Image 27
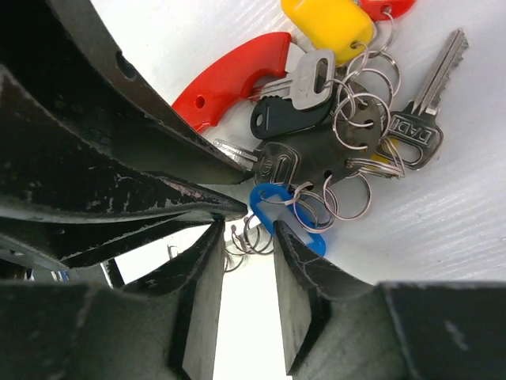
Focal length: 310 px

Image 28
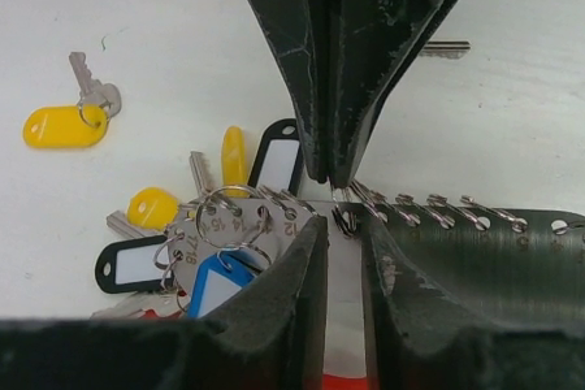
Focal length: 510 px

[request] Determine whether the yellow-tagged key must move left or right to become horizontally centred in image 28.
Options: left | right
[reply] right
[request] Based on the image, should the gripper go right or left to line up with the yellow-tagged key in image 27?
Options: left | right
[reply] right
